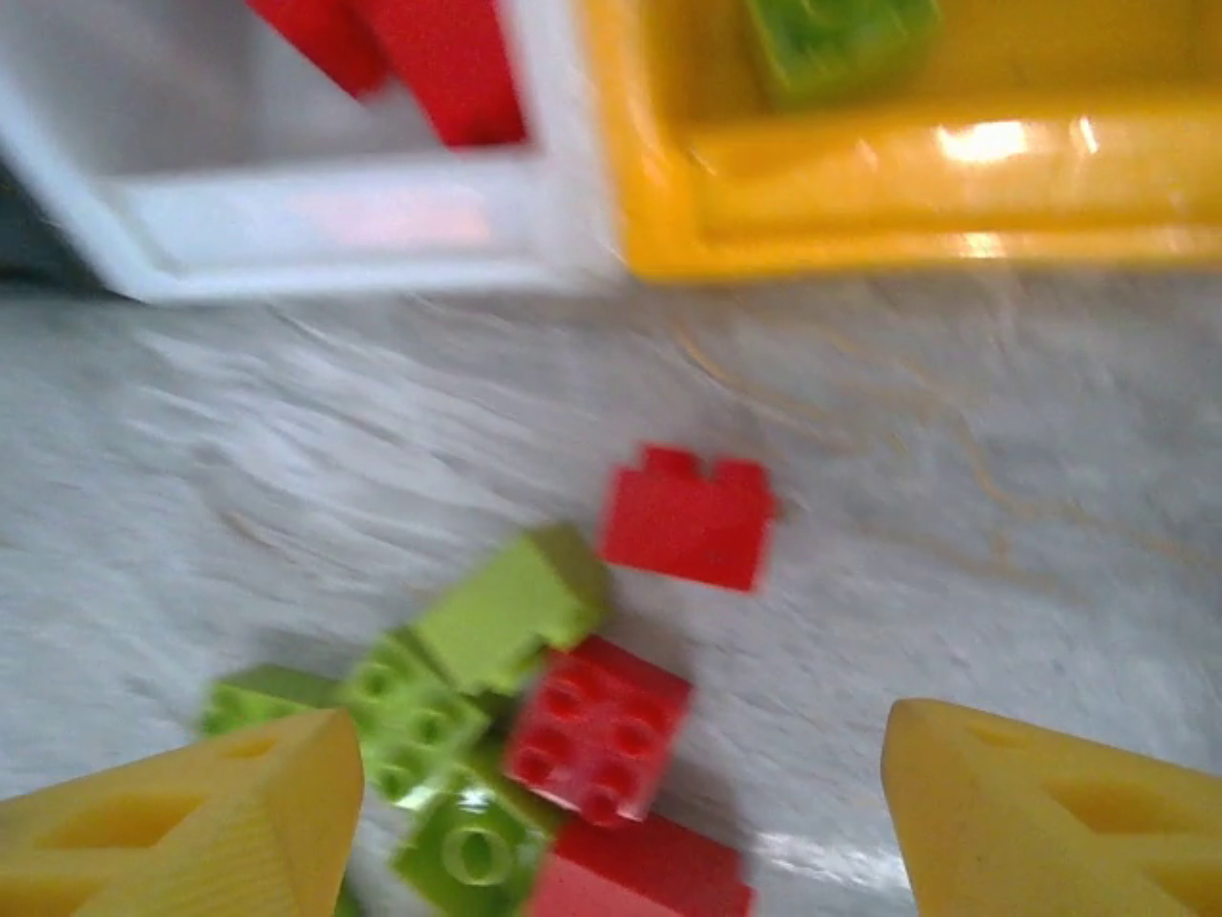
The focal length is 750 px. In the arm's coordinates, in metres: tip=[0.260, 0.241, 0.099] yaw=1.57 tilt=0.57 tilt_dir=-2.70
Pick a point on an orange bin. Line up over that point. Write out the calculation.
Orange bin: at (862, 184)
Where the gripper would land: (714, 634)
Gap right in the image ≈ 0.034 m
Gap up in the image ≈ 0.083 m
Image right, in the arm's axes = (cos(yaw), sin(yaw)) = (cos(1.57), sin(1.57)) = (0.001, 1.000)
Image up, in the arm's axes = (-sin(yaw), cos(yaw)) = (-1.000, 0.001)
Move = gap right × image right + gap up × image up = 0.034 × (0.001, 1.000) + 0.083 × (-1.000, 0.001) = (-0.083, 0.034) m
Goal = tip + move = (0.260, 0.241) + (-0.083, 0.034) = (0.177, 0.275) m
Distance to move = √((-0.083)² + 0.034²) = 0.090 m
Lined up already (within 0.02 m)? 0.090 ≥ 0.02, so no
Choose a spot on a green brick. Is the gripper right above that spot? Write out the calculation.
Green brick: at (831, 35)
Where the gripper would land: (714, 634)
Gap right in the image ≈ 0.030 m
Gap up in the image ≈ 0.119 m
Image right, in the arm's axes = (cos(yaw), sin(yaw)) = (cos(1.57), sin(1.57)) = (0.001, 1.000)
Image up, in the arm's axes = (-sin(yaw), cos(yaw)) = (-1.000, 0.001)
Move = gap right × image right + gap up × image up = 0.030 × (0.001, 1.000) + 0.119 × (-1.000, 0.001) = (-0.119, 0.030) m
Goal = tip + move = (0.260, 0.241) + (-0.119, 0.030) = (0.141, 0.271) m
Distance to move = √((-0.119)² + 0.030²) = 0.123 m
Lined up (within 0.02 m)? 0.123 ≥ 0.02, so no
